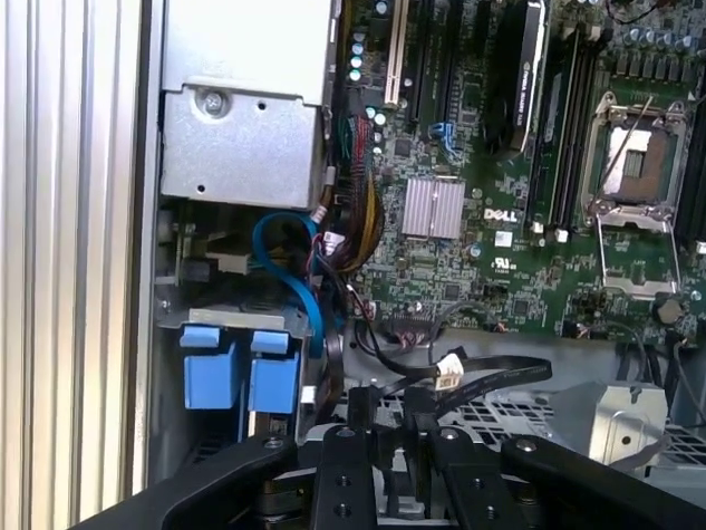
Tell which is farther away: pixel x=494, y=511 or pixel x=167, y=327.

Pixel x=167, y=327.

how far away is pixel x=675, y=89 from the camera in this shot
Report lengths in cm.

33.1 cm.

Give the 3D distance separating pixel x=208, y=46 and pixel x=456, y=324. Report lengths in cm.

26.0 cm.

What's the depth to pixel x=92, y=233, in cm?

34.6 cm.

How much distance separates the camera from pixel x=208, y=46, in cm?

17.7 cm.

